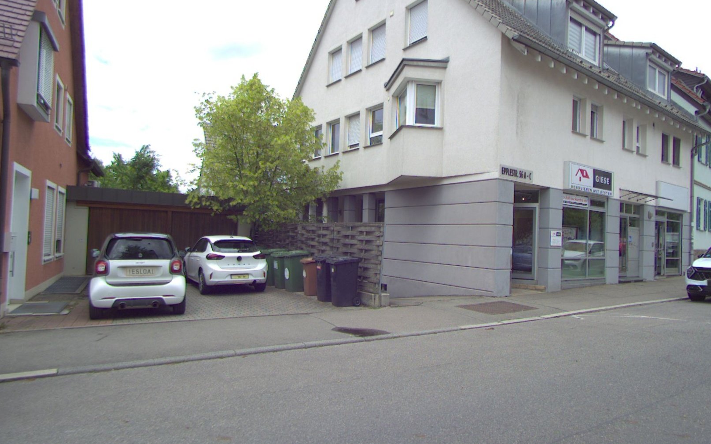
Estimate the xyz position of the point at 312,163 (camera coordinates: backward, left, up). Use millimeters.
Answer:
(-18020, 1814, 2334)

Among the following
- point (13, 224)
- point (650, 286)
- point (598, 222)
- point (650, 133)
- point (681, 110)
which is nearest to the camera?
point (13, 224)

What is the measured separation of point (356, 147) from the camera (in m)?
15.8

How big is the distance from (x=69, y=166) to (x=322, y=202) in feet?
35.0

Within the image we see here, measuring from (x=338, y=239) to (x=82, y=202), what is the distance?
28.4 feet

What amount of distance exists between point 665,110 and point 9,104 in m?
19.7

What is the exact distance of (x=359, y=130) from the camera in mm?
15627

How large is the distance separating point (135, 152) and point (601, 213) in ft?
62.8

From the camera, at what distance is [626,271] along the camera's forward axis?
16.4 metres

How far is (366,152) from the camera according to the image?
603 inches

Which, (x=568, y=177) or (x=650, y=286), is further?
(x=650, y=286)

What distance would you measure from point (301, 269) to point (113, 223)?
724cm

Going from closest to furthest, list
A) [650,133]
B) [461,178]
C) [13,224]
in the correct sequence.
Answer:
[13,224], [461,178], [650,133]

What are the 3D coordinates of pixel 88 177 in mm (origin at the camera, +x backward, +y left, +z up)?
(-15876, 10073, 1595)

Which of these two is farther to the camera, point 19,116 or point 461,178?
point 461,178

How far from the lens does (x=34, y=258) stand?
9758 millimetres

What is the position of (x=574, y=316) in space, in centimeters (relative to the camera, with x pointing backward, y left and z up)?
(-882, -433, -180)

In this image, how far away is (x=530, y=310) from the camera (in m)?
9.24

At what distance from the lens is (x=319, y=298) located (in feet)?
32.7

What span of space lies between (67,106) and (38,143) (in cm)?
439

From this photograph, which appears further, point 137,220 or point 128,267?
point 137,220

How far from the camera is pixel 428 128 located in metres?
12.6

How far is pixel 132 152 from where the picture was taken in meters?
19.6
